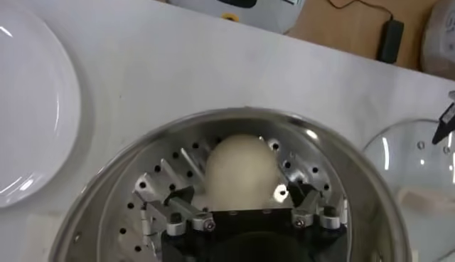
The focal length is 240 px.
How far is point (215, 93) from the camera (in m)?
0.393
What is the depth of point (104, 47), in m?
0.361
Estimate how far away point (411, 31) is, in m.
1.192
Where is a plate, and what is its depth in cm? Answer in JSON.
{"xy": [40, 95], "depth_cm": 34.7}
